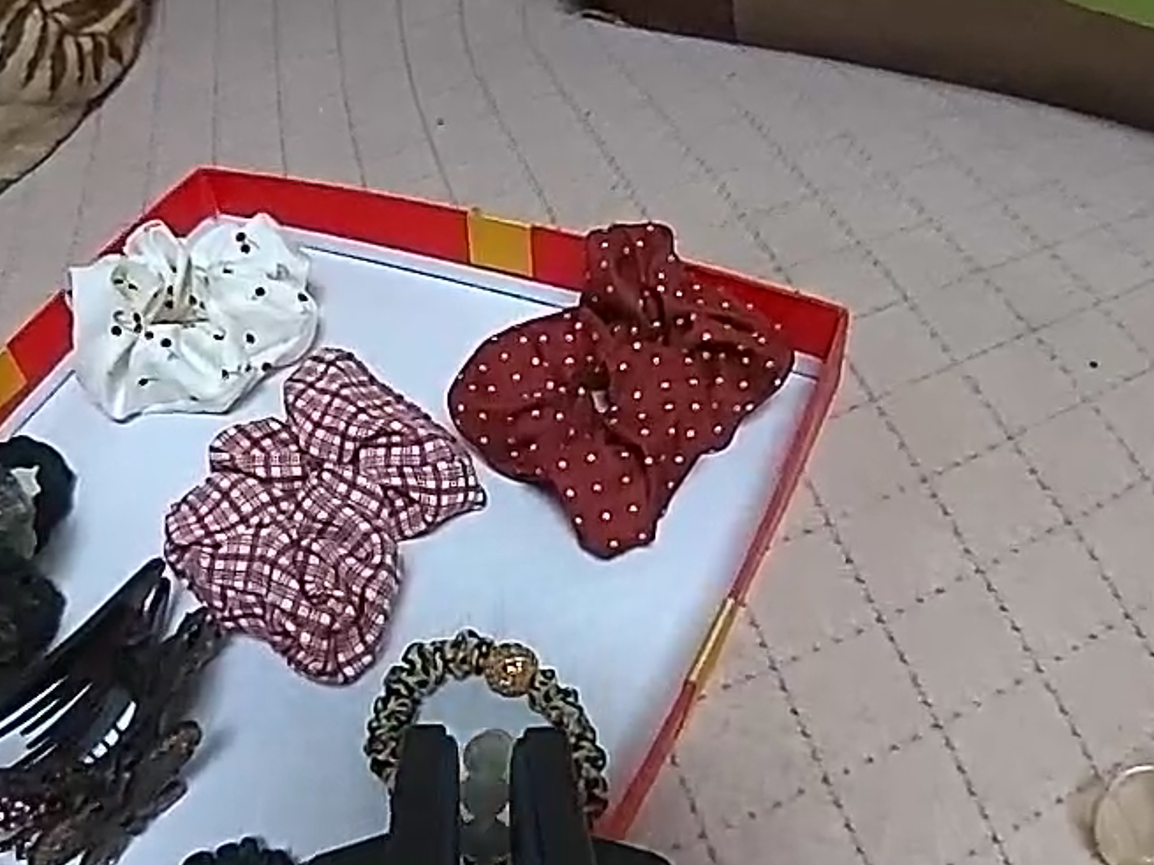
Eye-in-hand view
<question>Pick the tray at (769,480) as your reference: is the white scrunchie at (191,316) to the left or to the right in the frame?</question>
<answer>Left.</answer>
<question>Looking at the gripper camera image, is the white scrunchie at (191,316) narrower than 100 mm?</question>
<answer>Yes.</answer>
<question>What vertical direction in the picture is the white scrunchie at (191,316) from the tray at (769,480), up or down?</question>
<answer>Up.</answer>
